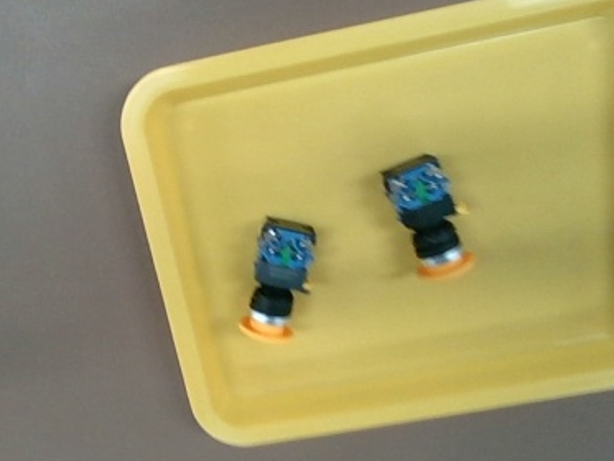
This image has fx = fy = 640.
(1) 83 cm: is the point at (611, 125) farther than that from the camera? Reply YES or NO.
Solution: NO
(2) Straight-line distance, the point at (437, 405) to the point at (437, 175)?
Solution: 16.1 cm
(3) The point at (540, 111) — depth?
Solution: 42.6 cm
